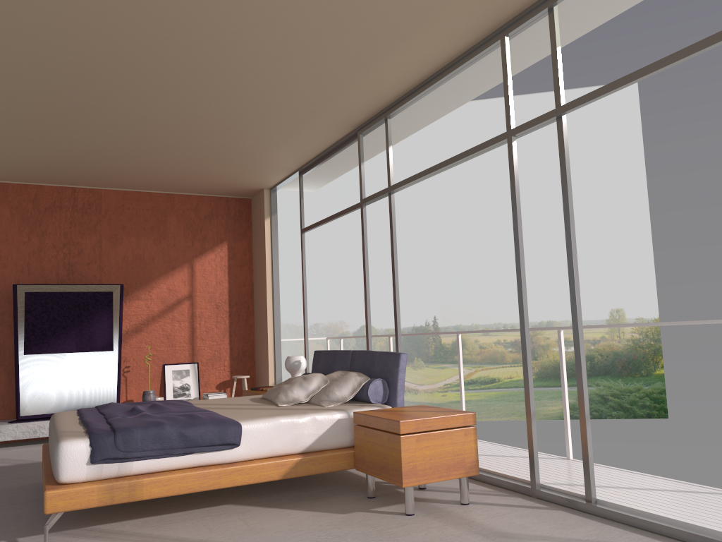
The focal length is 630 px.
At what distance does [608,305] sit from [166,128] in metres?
20.8

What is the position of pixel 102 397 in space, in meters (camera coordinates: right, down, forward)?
(-3.09, 1.52, 7.49)

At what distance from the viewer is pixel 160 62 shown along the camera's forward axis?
4.65 metres

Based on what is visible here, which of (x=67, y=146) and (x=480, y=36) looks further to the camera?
(x=67, y=146)

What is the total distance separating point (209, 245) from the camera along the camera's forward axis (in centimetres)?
876

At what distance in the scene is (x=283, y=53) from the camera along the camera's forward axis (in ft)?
15.1

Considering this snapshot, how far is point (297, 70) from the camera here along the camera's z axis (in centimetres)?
489

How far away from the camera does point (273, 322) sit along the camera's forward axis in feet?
27.7

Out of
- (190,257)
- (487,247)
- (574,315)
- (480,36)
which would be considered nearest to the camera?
(574,315)

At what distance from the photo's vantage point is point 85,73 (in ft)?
15.6

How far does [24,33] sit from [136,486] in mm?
3012

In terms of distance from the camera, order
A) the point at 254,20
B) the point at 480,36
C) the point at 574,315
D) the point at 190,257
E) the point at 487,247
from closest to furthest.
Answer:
the point at 574,315
the point at 254,20
the point at 480,36
the point at 190,257
the point at 487,247

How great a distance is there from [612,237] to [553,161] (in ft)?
12.1

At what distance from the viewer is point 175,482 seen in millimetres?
3726

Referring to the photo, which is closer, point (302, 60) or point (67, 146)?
point (302, 60)

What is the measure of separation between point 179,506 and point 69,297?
424 centimetres

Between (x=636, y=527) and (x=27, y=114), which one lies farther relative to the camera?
(x=27, y=114)

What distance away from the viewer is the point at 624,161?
2380 centimetres

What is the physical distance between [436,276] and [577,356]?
69.8ft

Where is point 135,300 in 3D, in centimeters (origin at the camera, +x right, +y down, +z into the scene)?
(-297, 39, 824)

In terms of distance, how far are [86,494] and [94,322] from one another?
4465 millimetres

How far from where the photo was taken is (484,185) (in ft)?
81.5

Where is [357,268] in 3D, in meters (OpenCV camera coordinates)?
(-0.16, -0.10, 25.69)
